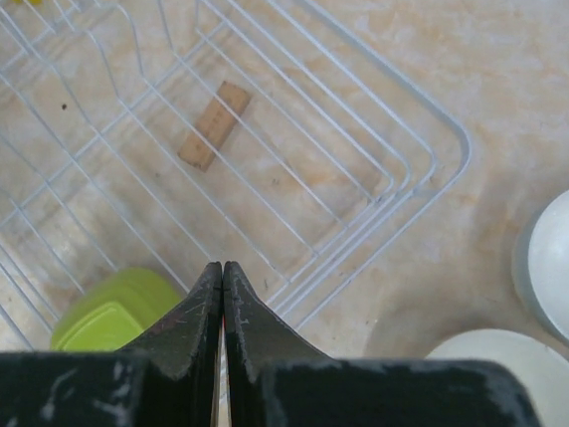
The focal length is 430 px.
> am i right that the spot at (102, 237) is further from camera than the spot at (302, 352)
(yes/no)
Yes.
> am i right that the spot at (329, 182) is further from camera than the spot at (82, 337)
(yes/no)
Yes.
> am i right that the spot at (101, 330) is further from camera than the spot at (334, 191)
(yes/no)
No.
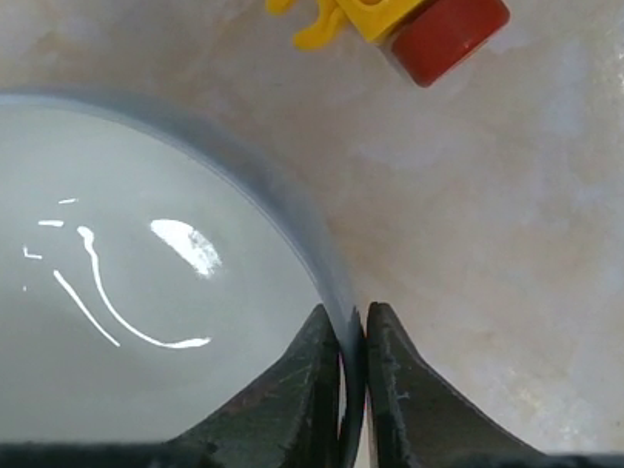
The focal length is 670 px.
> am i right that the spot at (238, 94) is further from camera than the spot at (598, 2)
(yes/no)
Yes.
